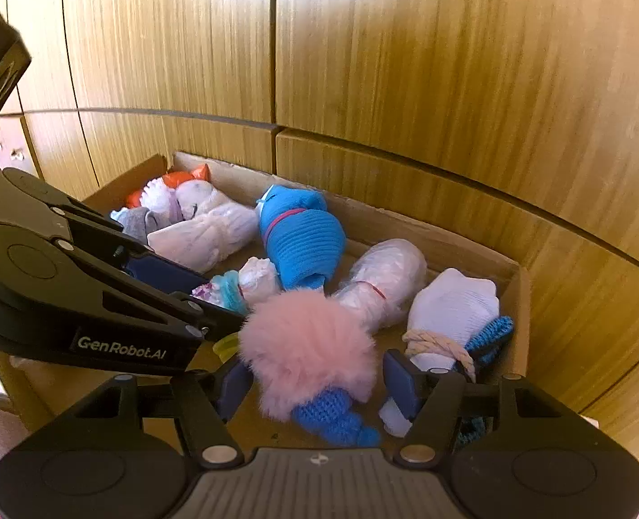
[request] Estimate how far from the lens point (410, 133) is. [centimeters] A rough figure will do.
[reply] Looks like 18 cm.
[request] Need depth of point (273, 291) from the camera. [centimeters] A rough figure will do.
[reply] Roughly 18 cm from the viewpoint.
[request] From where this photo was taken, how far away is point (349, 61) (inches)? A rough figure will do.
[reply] Close to 7 in.
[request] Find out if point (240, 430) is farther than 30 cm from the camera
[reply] No.
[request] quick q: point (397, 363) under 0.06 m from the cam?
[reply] No.
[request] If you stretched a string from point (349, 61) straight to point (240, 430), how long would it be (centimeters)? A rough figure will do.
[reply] They're about 20 cm apart.
